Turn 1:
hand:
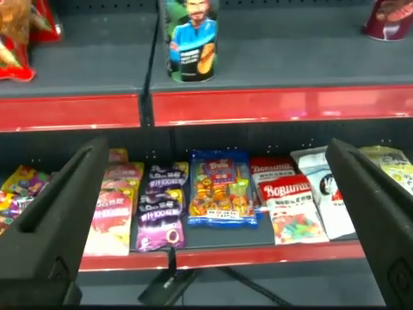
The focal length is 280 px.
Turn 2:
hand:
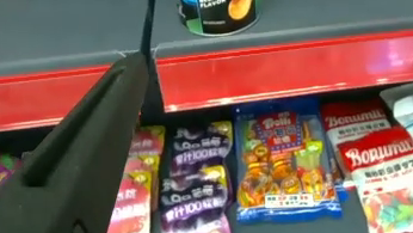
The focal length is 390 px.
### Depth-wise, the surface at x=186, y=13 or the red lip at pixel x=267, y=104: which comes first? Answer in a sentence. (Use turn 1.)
Pretty sure it's the surface at x=186, y=13.

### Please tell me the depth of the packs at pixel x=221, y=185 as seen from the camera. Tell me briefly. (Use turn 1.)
70.8 cm.

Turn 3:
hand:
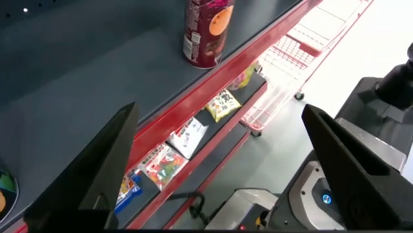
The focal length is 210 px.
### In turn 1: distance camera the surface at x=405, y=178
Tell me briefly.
Around 74.6 cm.

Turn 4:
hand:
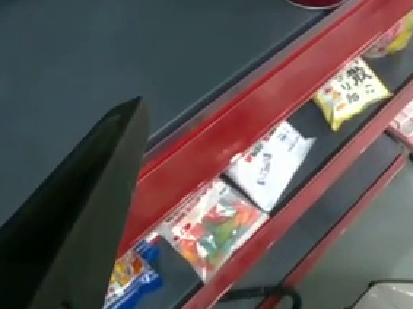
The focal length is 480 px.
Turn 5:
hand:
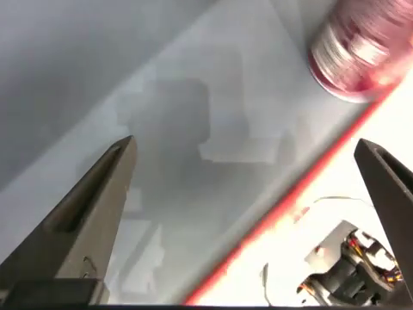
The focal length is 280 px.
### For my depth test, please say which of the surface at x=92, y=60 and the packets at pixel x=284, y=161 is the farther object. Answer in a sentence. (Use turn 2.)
It would be the packets at pixel x=284, y=161.

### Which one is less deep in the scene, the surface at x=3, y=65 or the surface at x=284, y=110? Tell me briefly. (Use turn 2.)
The surface at x=3, y=65.

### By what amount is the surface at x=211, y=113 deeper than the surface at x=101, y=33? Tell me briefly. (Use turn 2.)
Estimated 44.0 cm.

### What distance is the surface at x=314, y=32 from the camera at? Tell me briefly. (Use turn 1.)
46.9 cm.

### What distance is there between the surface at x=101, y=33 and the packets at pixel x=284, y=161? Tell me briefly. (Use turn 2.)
Close to 41.7 cm.

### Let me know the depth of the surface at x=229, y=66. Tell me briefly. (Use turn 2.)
27.6 cm from the camera.

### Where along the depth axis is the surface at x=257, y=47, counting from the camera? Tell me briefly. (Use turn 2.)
About 27.3 cm.

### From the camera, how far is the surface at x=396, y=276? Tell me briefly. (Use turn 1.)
Depth: 8.3 cm.

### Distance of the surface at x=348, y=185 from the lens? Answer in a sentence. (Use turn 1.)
Its depth is about 11.1 cm.

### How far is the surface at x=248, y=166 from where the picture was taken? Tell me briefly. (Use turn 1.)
Somewhere near 76.3 cm.

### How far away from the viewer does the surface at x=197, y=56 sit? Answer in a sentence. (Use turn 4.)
It's 30.2 cm away.

